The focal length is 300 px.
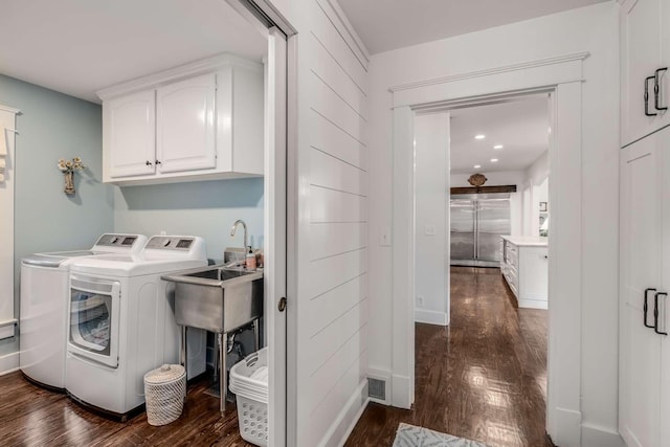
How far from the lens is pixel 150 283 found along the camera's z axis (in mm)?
1981

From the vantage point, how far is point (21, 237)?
2.52 m

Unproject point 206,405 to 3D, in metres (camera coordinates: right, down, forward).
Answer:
(-0.88, 1.25, 2.05)

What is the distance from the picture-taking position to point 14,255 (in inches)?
97.7

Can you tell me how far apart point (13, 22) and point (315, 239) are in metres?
2.24

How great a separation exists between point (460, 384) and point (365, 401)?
2.61ft

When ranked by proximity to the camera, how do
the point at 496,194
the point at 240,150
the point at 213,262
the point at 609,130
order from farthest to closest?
the point at 496,194 → the point at 213,262 → the point at 240,150 → the point at 609,130

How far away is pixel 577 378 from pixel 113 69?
3.72m

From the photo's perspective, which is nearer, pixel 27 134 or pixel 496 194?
pixel 27 134

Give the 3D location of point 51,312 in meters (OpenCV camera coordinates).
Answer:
(-2.01, 0.63, 2.12)

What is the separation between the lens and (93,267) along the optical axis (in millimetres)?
1939

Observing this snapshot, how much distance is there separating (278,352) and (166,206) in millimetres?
2223

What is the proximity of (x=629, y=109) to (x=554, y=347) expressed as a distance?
129cm

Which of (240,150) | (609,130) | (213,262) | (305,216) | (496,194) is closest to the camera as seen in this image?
(305,216)

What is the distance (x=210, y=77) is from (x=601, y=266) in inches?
108

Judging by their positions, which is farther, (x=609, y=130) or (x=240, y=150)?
(x=240, y=150)

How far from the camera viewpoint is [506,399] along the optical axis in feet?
6.88

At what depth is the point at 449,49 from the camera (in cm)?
189

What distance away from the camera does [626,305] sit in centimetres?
149

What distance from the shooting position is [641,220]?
137 centimetres

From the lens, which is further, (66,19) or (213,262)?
(213,262)

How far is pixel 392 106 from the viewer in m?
2.04

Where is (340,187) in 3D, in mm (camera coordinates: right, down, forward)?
(32, -200, 1678)
